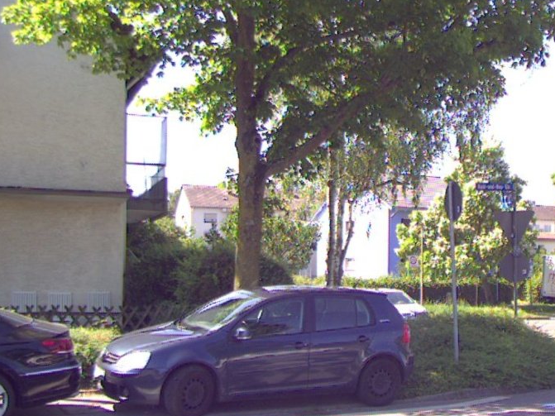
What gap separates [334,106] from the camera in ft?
43.1

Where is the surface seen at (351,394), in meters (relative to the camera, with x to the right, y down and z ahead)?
(0.98, 2.38, 10.64)

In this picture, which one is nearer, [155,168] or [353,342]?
[353,342]

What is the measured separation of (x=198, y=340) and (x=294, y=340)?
1229mm

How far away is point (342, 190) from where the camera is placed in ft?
71.8

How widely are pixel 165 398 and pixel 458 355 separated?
4.73 meters

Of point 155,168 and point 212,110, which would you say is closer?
point 212,110

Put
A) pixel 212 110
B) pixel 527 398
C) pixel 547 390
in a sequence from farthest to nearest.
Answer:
pixel 212 110 > pixel 547 390 > pixel 527 398

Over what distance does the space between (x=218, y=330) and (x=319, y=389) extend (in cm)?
199

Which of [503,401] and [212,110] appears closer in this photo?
[503,401]

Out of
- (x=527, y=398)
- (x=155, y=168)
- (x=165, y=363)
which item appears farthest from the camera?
(x=155, y=168)

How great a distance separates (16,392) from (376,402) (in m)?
4.29

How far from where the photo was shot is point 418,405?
970cm

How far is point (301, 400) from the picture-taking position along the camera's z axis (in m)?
10.2

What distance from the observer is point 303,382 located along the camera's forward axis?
10.0 m

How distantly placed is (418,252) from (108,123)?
96.2 ft

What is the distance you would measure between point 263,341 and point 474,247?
3793 centimetres

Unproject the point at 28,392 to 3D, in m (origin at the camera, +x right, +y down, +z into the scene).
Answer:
(-2.64, 1.90, 8.87)

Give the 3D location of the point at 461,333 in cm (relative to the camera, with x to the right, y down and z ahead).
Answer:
(305, 199, 1312)

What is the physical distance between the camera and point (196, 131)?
1666 cm

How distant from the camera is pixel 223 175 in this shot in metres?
14.7

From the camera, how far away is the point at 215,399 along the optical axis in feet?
33.1

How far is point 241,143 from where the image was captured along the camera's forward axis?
1337cm
